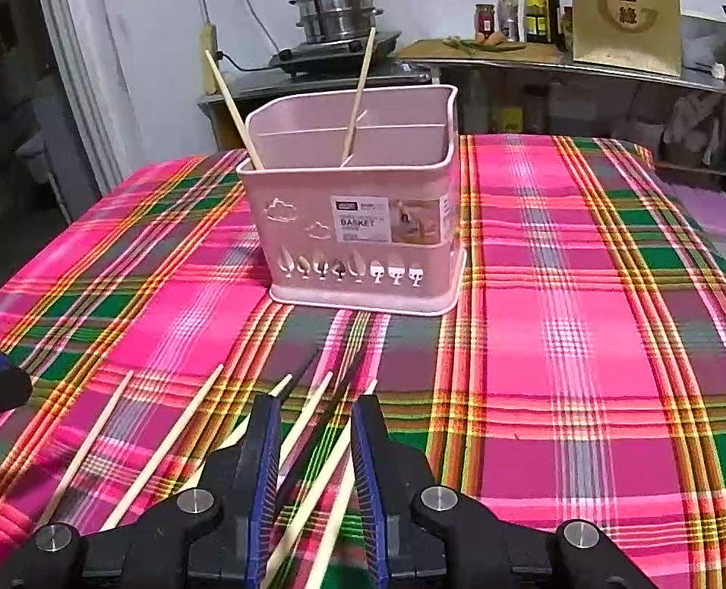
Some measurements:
Query: Let me know the depth of the surface at column 23, row 414. (Unit: metres) Digits only.
Result: 0.28
Query: Let me know the depth of the surface at column 7, row 146. (Unit: metres) Digits only.
Result: 2.30
Query: Let me know the depth of the surface at column 427, row 263. (Unit: metres) Digits only.
Result: 0.31
Query: Let me know the depth of the surface at column 227, row 34. (Unit: metres) Digits only.
Result: 1.38
Query: Let me know the depth of the surface at column 648, row 449. (Unit: metres) Digits only.
Result: 0.21
